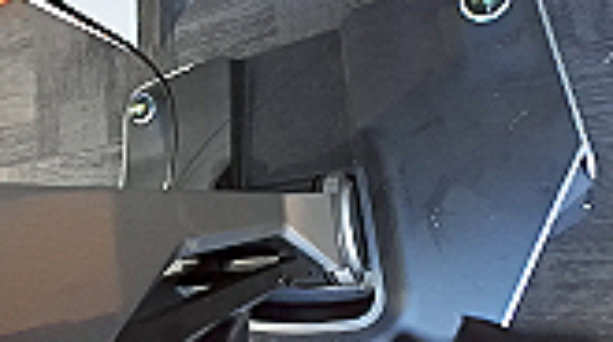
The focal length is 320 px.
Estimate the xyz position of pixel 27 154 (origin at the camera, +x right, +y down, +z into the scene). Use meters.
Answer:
(-0.929, -0.056, 1.055)

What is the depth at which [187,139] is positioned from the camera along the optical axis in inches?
20.75

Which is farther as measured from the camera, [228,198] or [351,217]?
[351,217]

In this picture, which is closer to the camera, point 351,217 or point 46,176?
point 351,217

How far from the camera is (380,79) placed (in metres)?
0.427

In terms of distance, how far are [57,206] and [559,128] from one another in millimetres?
425

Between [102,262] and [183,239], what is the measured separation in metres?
0.039

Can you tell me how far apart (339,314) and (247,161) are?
257 mm

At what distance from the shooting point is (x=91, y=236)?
10.9cm

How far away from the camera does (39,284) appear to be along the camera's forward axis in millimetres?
93

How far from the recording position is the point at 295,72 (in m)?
0.523

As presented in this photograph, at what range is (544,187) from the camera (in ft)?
1.109

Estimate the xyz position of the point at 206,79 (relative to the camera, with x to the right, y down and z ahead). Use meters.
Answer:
(-0.167, -0.152, 0.538)

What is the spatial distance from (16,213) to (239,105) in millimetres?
450

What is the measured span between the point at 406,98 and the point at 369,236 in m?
0.179

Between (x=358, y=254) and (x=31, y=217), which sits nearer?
(x=31, y=217)

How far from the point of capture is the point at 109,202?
118mm

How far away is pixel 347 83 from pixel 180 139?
282 millimetres

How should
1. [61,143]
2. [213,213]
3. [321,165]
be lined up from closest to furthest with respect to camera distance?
[213,213] → [321,165] → [61,143]

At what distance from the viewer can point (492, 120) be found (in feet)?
1.209

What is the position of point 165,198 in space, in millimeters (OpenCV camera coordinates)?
(-63, 12, 143)

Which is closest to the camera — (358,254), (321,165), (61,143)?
(358,254)

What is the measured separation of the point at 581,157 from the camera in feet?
1.094
